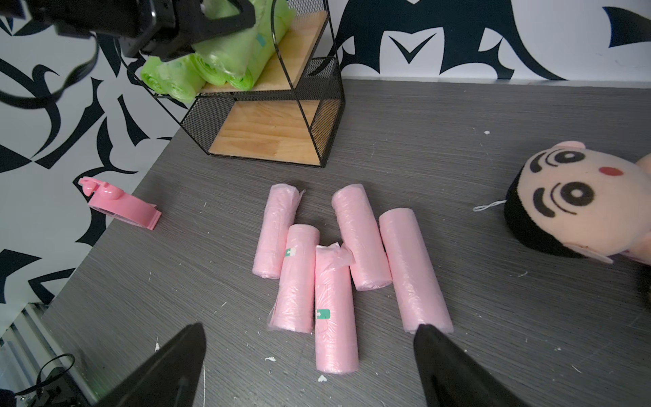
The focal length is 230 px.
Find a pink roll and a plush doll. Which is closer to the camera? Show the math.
Pink roll: pixel (419, 295), depth ≈ 25.6 cm
Plush doll: pixel (577, 207), depth ≈ 21.0 cm
Depths: 21.0 < 25.6
Closer to the camera: plush doll
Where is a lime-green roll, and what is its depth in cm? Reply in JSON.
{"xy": [150, 77], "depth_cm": 35.0}
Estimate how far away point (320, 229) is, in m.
0.378
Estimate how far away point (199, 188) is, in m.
0.507
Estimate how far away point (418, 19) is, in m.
0.410
